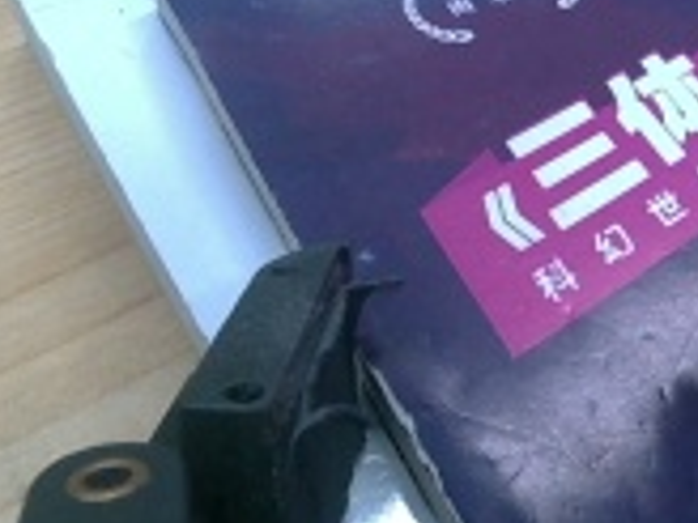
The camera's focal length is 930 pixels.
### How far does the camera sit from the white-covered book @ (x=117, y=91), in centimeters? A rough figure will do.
Estimated at 12 centimeters.

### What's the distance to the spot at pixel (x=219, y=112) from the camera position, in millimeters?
About 111 millimeters from the camera.

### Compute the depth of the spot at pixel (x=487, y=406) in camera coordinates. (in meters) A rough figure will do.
That's 0.09 meters.

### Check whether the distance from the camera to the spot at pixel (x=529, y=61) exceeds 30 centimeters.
No

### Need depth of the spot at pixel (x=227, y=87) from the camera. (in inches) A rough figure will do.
Depth: 4 inches.

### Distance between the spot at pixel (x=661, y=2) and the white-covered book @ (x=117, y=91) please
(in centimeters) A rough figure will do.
approx 7 centimeters

